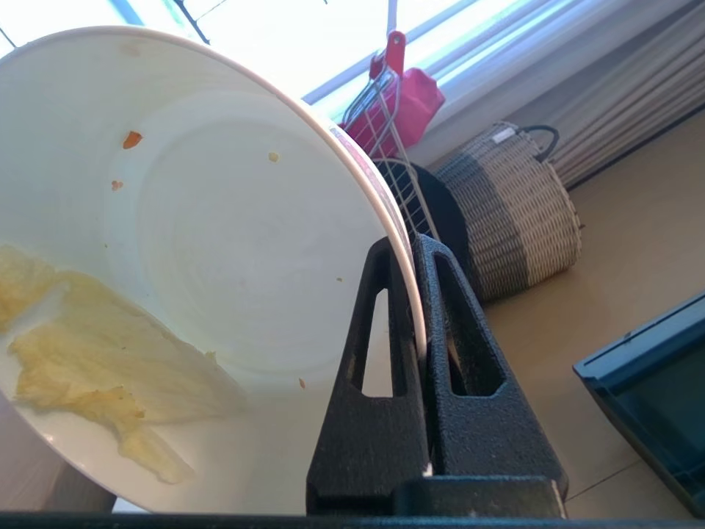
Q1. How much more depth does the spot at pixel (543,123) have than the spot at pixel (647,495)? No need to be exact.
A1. Around 0.67 metres.

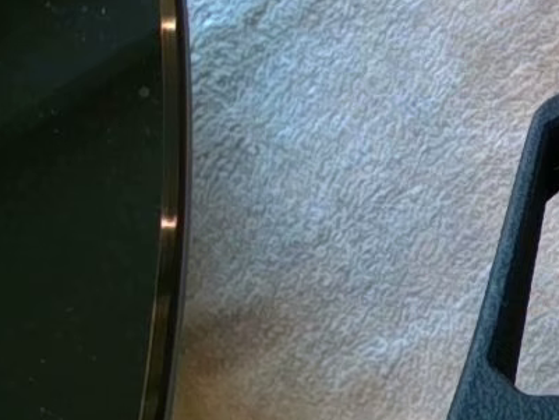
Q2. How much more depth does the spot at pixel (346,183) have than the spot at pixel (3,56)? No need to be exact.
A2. Around 0.43 metres.

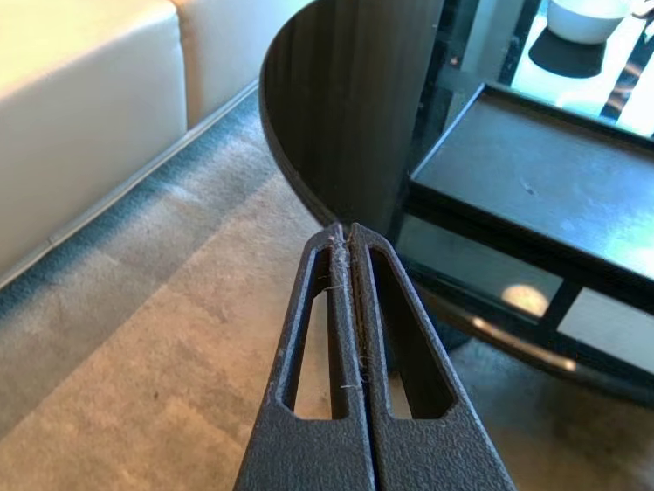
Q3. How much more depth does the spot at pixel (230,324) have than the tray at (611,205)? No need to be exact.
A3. Around 0.40 metres.

